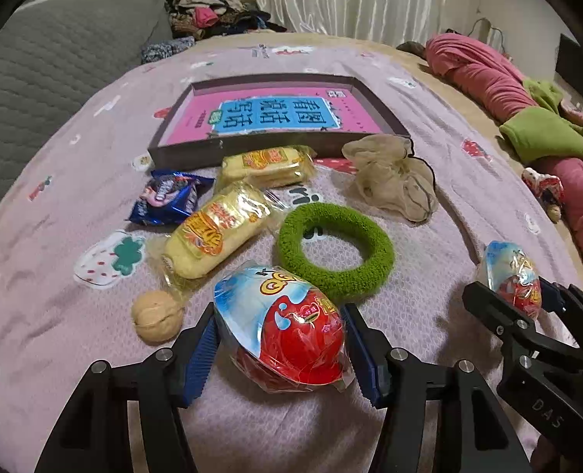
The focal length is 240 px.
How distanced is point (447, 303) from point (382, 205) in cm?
9.4

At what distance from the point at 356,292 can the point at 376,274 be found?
1.6cm

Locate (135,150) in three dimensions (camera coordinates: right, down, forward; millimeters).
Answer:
(-212, -121, 261)

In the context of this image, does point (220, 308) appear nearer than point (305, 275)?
Yes

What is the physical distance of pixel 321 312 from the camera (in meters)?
0.086

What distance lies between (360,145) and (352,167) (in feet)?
0.163

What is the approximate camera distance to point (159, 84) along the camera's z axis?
0.419m

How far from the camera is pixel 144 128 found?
29.8 cm

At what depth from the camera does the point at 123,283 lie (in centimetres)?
14.7

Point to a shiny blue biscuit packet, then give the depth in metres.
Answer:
(168, 201), 0.175 metres

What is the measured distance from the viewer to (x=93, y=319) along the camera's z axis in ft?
0.410

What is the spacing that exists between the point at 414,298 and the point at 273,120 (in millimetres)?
273

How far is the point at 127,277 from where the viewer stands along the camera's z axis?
0.150 metres

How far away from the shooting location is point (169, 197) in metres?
0.179

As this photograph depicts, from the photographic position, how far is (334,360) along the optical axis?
3.30 inches

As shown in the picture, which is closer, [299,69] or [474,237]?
[474,237]

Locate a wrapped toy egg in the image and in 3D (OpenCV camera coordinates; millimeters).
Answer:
(284, 328), at (-2, 32, 79)

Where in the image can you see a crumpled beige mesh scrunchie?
[392,178]

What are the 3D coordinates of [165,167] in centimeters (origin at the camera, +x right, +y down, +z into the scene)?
(-14.2, -8.0, 23.6)

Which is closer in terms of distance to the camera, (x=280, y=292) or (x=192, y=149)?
(x=280, y=292)

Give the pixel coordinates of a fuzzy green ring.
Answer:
(336, 249)

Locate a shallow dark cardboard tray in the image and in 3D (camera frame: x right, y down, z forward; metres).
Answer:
(188, 151), at (-0.109, -0.092, 0.226)
